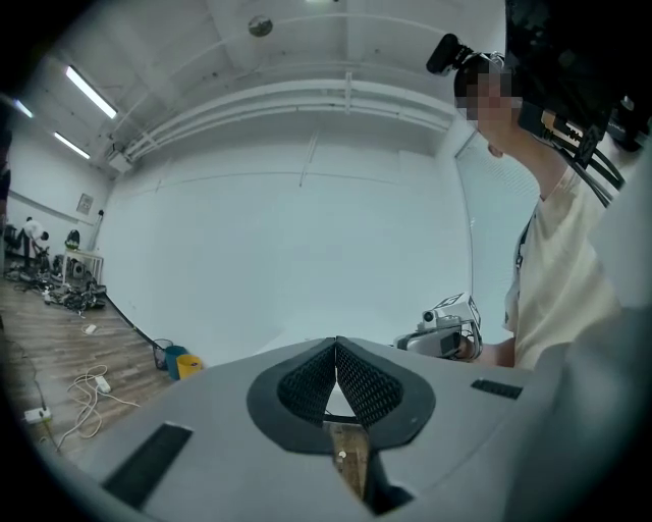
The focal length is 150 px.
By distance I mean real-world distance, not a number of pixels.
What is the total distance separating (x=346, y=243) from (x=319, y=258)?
0.265m

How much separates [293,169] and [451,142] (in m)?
1.622

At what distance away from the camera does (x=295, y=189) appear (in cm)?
137.7

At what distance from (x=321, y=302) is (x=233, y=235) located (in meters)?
1.049

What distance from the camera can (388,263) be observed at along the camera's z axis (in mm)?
1242

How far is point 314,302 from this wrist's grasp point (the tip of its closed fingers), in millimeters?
1160

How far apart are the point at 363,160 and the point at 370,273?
1.157 m

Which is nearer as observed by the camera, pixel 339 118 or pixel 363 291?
pixel 363 291

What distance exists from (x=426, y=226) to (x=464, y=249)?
1.300 feet

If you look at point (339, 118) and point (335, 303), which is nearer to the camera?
point (335, 303)

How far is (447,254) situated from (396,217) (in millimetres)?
580

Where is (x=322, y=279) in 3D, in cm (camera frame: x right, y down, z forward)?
(-5.5, 14.9, 125.1)

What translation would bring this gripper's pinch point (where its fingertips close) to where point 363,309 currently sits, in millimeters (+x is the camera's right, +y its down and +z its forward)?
(269, 336, 1097)

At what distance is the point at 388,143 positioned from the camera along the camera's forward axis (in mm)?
1431

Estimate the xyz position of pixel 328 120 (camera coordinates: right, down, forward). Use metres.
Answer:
(-0.008, -1.756, 1.517)

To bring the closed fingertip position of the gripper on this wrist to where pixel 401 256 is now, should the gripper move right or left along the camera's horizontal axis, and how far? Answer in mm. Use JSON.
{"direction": "right", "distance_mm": 613}

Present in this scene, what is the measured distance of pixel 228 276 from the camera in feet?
4.221

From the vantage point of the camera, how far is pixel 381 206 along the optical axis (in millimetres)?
1316

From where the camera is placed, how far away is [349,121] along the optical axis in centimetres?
150.7

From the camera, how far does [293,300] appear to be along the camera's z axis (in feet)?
4.056

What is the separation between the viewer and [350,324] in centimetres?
119.4

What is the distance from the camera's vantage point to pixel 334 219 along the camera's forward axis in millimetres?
1316

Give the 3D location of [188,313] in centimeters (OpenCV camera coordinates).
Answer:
(-148.1, 54.8, 124.7)

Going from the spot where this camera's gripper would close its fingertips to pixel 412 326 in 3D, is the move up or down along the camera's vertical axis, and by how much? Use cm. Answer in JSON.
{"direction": "down", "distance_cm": 50.1}
